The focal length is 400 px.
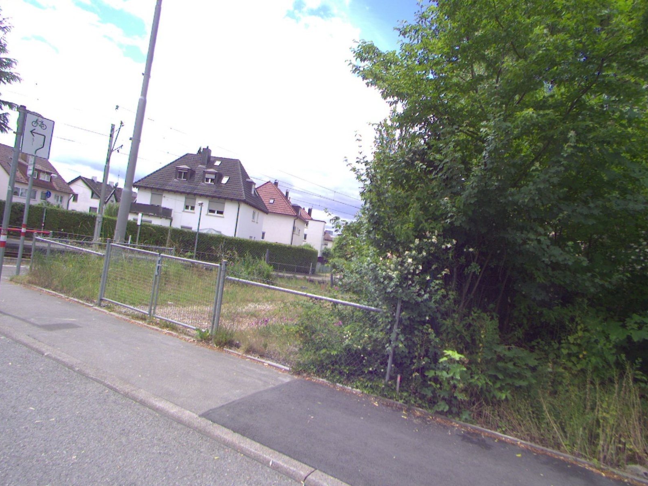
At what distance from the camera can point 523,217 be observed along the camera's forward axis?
4.31 meters

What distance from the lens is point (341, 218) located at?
521cm

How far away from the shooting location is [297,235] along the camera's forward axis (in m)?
60.3

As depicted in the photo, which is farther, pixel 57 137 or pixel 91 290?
pixel 91 290

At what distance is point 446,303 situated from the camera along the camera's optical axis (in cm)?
452

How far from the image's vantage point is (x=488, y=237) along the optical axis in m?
4.62

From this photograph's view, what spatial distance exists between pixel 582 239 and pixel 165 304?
7.39 metres

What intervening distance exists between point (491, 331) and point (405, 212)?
1873mm

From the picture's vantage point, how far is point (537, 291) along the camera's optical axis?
4612 mm

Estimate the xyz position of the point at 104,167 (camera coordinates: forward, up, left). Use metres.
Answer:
(21.93, 4.04, 12.12)

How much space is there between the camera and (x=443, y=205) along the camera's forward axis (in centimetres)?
441

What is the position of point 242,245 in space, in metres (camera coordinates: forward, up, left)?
(31.44, -0.21, 6.47)

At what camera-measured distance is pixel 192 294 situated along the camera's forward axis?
939cm

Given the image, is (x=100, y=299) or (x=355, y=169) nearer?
(x=355, y=169)

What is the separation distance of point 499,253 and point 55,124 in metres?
6.89

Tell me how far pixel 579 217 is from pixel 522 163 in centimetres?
100

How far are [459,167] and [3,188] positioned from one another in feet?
201

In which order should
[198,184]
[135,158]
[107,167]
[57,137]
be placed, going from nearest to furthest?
[57,137], [135,158], [107,167], [198,184]

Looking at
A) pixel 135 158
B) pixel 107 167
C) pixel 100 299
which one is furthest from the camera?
pixel 107 167

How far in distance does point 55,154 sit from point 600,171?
7.73m

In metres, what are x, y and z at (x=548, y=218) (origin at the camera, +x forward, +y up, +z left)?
(4.51, 0.26, -2.50)

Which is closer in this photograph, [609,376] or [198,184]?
[609,376]

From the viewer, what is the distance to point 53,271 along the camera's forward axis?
8.62 meters
